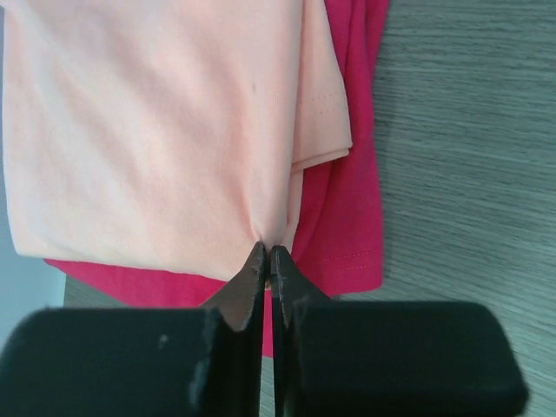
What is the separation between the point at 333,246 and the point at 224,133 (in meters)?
0.079

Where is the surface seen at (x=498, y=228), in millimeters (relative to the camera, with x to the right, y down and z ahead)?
(105, 9, 162)

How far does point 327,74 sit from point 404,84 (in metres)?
0.048

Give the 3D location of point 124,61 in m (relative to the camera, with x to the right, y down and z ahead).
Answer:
(-0.086, -0.083, 0.189)

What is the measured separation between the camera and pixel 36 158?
23.1cm

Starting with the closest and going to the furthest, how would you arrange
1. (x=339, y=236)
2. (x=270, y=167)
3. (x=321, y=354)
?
(x=321, y=354) → (x=270, y=167) → (x=339, y=236)

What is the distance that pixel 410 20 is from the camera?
0.563ft

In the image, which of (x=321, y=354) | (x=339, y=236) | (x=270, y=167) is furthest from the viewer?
(x=339, y=236)

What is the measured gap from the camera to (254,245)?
15.7 centimetres

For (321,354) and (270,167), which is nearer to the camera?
(321,354)

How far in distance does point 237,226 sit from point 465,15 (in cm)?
14.8

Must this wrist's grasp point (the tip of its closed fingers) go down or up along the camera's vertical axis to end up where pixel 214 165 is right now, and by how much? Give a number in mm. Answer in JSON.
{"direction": "up", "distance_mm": 40}

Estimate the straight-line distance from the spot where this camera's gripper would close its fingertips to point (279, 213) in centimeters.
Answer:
1.7

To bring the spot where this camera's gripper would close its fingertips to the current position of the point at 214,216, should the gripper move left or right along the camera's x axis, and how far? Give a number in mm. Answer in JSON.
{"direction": "left", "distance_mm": 28}

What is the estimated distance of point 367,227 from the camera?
6.99 inches

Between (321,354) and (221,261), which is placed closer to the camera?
(321,354)

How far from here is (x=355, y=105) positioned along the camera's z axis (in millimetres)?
167

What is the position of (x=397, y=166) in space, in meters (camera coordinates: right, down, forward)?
(0.063, -0.023, 0.180)

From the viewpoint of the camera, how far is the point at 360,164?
0.172m

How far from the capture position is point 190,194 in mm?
169

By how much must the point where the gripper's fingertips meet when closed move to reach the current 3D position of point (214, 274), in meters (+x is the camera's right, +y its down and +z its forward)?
(-0.029, 0.014, 0.021)

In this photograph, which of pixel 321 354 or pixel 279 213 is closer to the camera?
pixel 321 354

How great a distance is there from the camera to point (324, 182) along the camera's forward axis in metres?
0.174

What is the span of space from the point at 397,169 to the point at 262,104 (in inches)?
3.13

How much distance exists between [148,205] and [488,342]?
0.569 feet

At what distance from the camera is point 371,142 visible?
173mm

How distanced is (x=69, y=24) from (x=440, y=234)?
0.248m
